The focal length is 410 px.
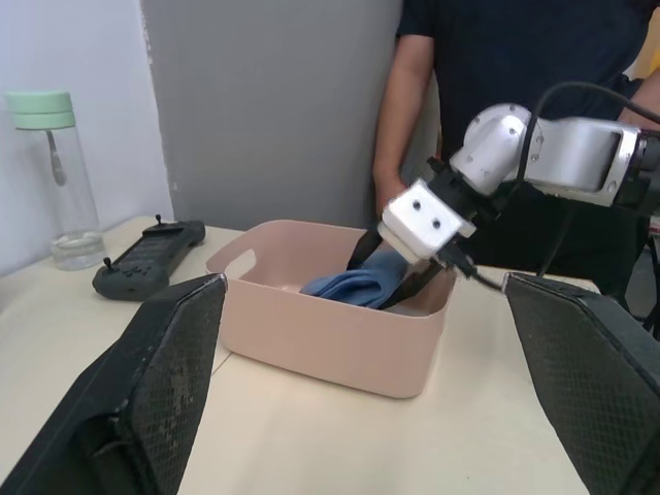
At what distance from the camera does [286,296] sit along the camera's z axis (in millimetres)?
347

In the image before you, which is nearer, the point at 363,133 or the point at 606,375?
the point at 606,375

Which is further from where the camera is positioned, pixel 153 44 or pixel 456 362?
pixel 153 44

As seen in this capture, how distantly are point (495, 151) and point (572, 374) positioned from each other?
27.0 cm

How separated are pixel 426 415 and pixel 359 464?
0.075 m

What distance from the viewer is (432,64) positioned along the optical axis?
753 millimetres

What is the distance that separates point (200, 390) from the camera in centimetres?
8.2

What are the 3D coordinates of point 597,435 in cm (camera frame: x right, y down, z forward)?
(4.6, 3.2, 6.8)

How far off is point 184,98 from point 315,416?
0.661 meters

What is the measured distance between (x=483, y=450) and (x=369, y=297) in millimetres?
148

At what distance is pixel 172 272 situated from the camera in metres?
0.575

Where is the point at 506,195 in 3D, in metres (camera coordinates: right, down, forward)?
(0.147, -0.041, 0.329)

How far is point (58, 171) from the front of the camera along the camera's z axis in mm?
552

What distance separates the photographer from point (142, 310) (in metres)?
0.074

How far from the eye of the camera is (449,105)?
2.421 feet

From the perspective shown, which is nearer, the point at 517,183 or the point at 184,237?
the point at 517,183

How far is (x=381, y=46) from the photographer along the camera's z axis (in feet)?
2.315

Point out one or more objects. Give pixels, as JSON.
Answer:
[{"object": "person", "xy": [484, 103]}]
